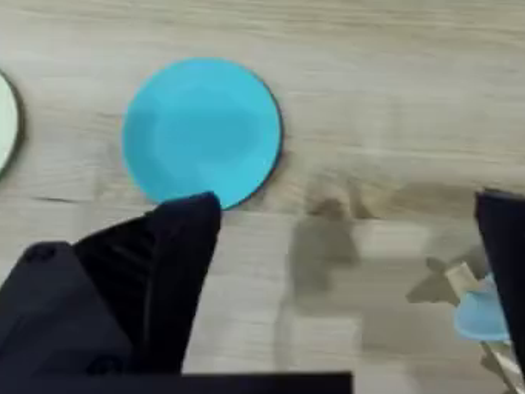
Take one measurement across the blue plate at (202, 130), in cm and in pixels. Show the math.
Actual size ~ 11.6 cm
Edge pixels: (124, 124), (282, 138)
Size in the image = sqrt((282 - 124)**2 + (138 - 124)**2) = 159 px
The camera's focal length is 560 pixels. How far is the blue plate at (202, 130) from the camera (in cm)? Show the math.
Depth = focal length * actual size / size in the image = 560 * 11.6 / 159 = 40.9 cm
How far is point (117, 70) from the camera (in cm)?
42.3
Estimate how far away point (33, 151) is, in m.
0.416
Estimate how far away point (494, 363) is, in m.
0.381
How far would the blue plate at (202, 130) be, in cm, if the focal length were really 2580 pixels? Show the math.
Depth = focal length * actual size / size in the image = 2580 * 11.6 / 159 = 188.2 cm
